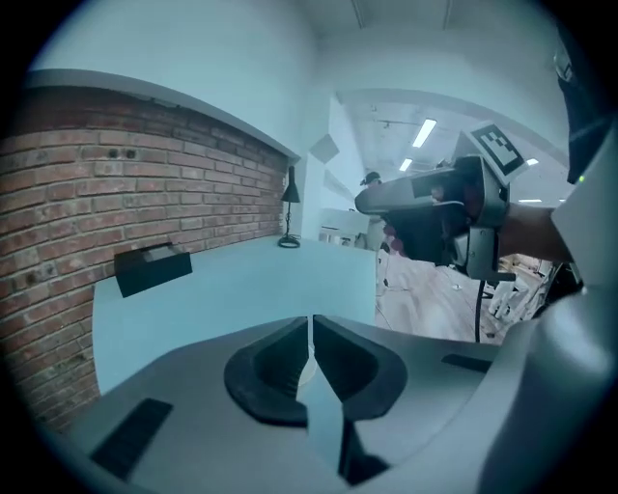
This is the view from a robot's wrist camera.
How far is the spot at pixel (351, 143) from where the picture was taken?
A. 329 inches
B. 101 inches
C. 182 inches
D. 592 inches
B.
Estimate the distance from the camera to the spot at pixel (326, 253).
A. 66 inches
B. 34 inches
C. 129 inches
B.
Checking: how far is the spot at pixel (205, 181) from my camera right now?
A. 10 inches
B. 6 inches
C. 23 inches
D. 15 inches
C.
Which object has the greater depth, the spot at pixel (219, 126) or the spot at pixel (403, 216)?
A. the spot at pixel (219, 126)
B. the spot at pixel (403, 216)
A.
Using depth, how far is the spot at pixel (424, 283) from the spot at pixel (219, 126)?
A. 59 inches
B. 28 inches
C. 125 inches
C.
Give the depth of the spot at pixel (424, 283) relative to the camera.
A. 21 inches
B. 42 inches
C. 167 inches
D. 84 inches
D.
how far is the spot at pixel (180, 296) from the spot at pixel (205, 181) in real life
A. 14 inches
B. 22 inches
B.
What's the distance from my viewpoint to the spot at pixel (180, 296)?
A. 7 inches
B. 12 inches
B.
